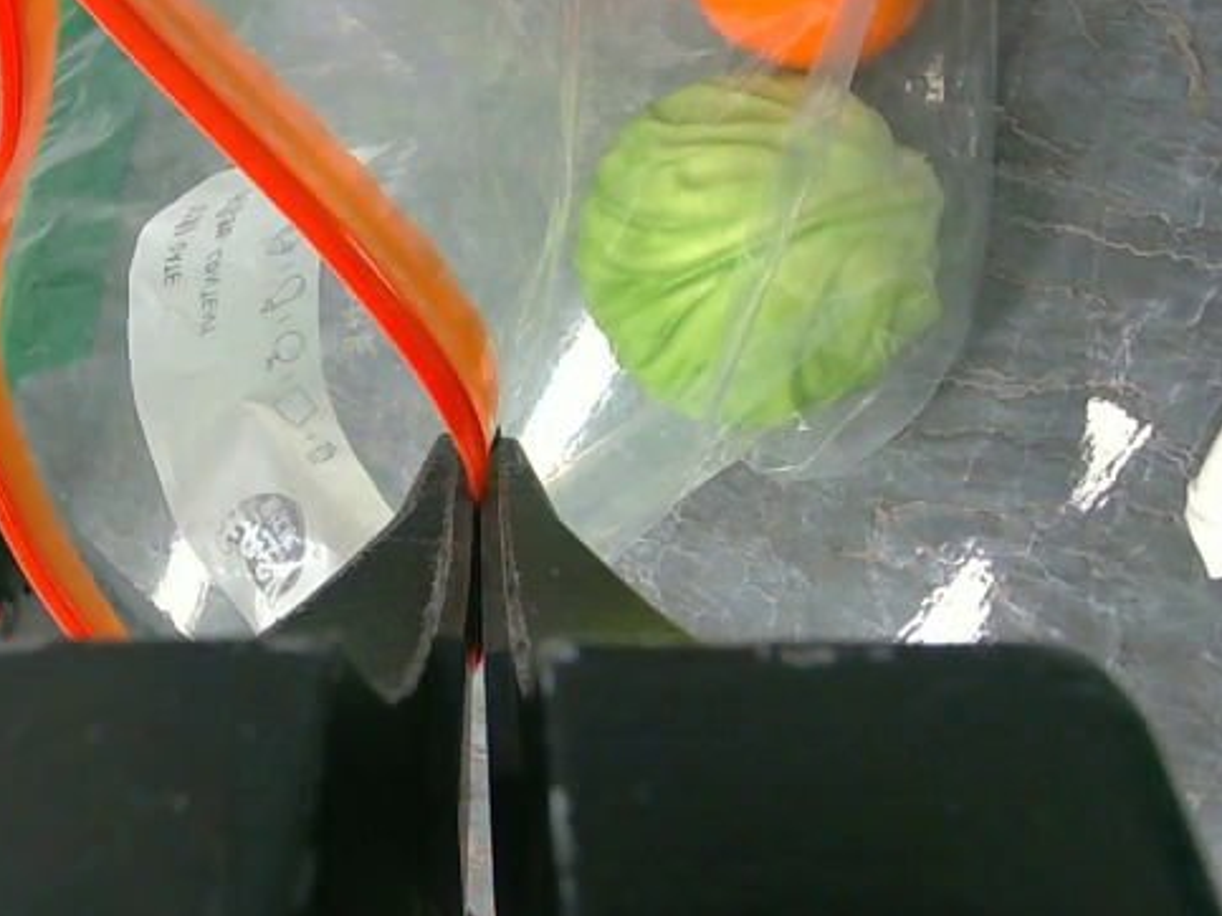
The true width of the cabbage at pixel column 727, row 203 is 9.0 centimetres.
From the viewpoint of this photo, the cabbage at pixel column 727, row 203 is 24.5 centimetres away.
